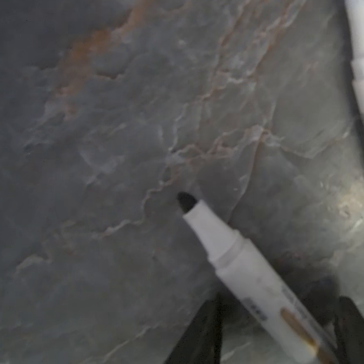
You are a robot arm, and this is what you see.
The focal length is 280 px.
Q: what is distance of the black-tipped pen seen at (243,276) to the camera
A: 3.4 inches
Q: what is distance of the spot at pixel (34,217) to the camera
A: 4.3 inches
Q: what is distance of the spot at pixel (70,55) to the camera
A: 3.5 inches
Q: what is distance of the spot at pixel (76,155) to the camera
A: 3.9 inches
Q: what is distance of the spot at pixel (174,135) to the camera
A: 3.5 inches
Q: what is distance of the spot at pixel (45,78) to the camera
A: 3.7 inches
